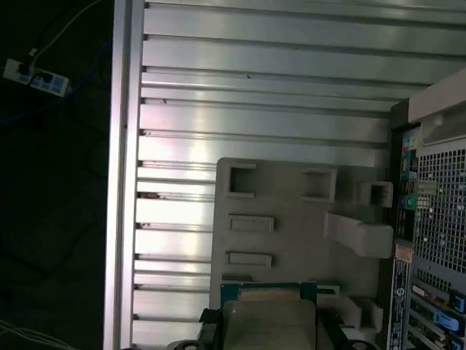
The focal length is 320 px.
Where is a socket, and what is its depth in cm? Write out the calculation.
Location: (58, 87)
Edge pixels: (33, 88), (39, 69)
Size in pixels = sqrt((39 - 33)^2 + (88 - 69)^2) = 20 px
Actual size: about 7.0 cm
Depth = focal length * actual size / size in pixels = 320 * 7.0 / 20 = 112.0 cm
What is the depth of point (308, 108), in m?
0.407
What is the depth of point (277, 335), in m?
0.142
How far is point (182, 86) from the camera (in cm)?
40.3
